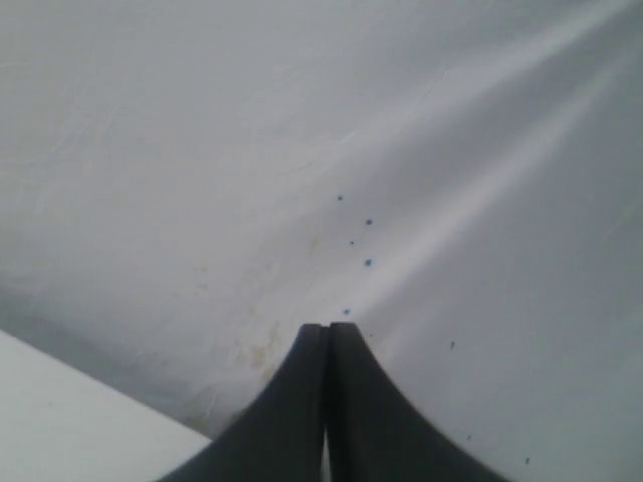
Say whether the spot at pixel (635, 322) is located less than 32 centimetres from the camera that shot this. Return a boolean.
False
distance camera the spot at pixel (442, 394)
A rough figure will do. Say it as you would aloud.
Seventy-six centimetres
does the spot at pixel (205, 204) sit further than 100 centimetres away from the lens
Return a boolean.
False
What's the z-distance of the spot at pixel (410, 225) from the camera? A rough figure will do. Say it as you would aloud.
Seventy-seven centimetres
